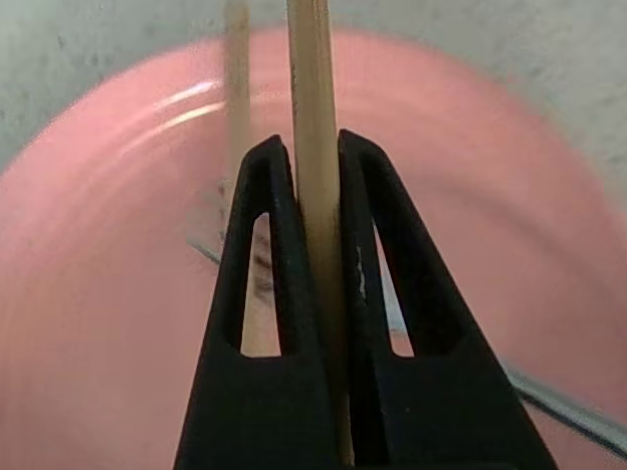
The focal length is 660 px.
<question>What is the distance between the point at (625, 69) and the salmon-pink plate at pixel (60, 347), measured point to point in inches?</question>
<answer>7.6 inches.</answer>
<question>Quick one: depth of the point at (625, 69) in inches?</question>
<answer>8.0 inches.</answer>
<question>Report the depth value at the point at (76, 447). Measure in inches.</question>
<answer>7.4 inches.</answer>
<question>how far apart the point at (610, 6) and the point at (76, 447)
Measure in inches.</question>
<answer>8.3 inches.</answer>
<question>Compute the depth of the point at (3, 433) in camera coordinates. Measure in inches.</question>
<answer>7.3 inches.</answer>
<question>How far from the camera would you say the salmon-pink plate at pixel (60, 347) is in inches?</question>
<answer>7.7 inches.</answer>
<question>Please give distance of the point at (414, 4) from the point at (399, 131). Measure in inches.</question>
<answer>2.1 inches.</answer>
